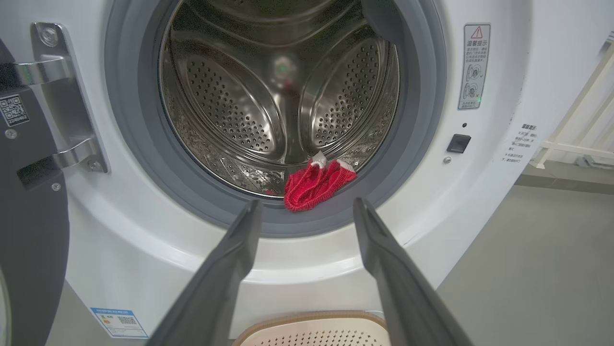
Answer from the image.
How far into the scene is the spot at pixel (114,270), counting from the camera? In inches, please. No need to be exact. approximately 12 in
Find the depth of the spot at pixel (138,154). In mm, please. approximately 233 mm
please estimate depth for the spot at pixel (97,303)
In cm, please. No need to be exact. approximately 35 cm
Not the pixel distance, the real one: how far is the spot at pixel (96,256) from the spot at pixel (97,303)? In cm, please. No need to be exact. approximately 13 cm
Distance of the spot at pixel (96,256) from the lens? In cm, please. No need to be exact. approximately 29 cm
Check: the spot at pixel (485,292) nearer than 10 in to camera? nope
